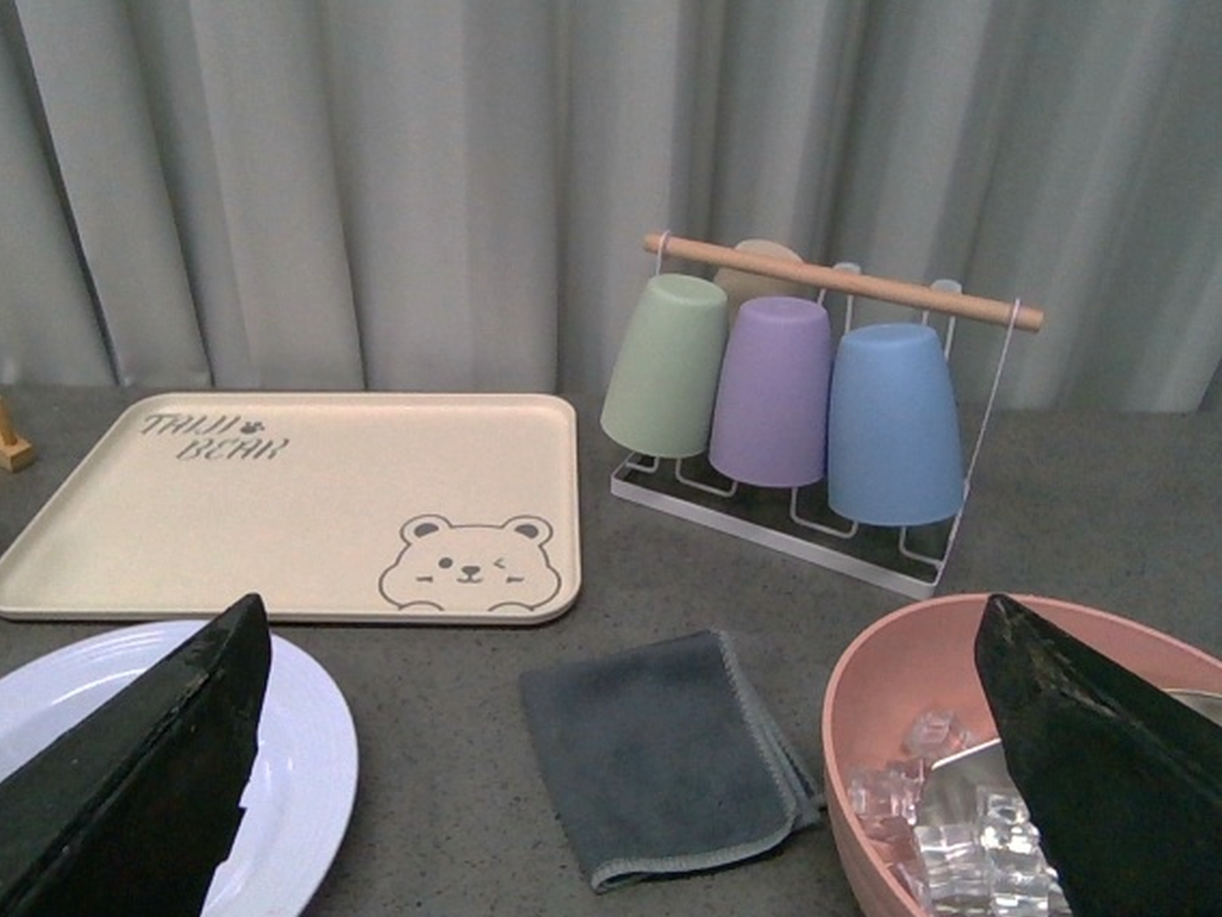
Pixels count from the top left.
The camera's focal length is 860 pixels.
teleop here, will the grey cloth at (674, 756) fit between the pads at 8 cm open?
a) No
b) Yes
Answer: a
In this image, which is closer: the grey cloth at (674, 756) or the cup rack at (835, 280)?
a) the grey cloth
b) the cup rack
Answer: a
